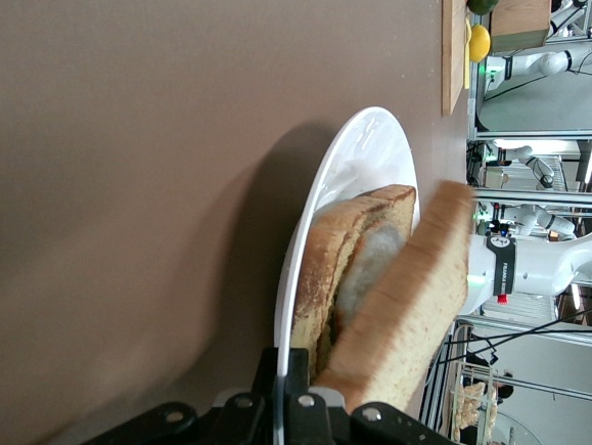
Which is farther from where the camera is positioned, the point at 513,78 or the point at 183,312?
the point at 513,78

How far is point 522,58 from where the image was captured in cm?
222.8

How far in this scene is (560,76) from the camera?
2244 millimetres

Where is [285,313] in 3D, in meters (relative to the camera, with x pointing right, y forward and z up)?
(-0.003, 0.135, -0.031)

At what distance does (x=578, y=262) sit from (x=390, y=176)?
0.68m

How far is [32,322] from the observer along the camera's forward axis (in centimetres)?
9.8

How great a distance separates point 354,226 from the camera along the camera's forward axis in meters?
0.19

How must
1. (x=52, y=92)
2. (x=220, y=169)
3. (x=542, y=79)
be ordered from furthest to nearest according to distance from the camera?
(x=542, y=79)
(x=220, y=169)
(x=52, y=92)

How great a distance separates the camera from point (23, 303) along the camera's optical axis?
0.10 metres

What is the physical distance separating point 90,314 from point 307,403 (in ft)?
0.22

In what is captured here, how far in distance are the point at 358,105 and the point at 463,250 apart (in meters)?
0.15

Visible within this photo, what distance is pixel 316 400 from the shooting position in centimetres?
11.8

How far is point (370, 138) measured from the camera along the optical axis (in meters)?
0.22

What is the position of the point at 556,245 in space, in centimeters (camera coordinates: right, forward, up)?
(51.6, 76.0, -4.5)

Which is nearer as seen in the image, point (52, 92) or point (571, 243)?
point (52, 92)

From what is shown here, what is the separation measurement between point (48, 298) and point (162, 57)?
79mm

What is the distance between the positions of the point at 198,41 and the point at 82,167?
6.6 cm

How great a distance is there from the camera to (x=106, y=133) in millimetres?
112

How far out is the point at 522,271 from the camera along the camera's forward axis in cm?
75.5

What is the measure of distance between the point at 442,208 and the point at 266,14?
134 mm

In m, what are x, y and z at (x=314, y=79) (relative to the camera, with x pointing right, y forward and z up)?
(0.011, 0.230, 0.083)

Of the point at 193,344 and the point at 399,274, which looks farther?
the point at 399,274

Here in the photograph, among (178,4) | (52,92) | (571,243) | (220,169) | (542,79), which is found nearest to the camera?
(52,92)
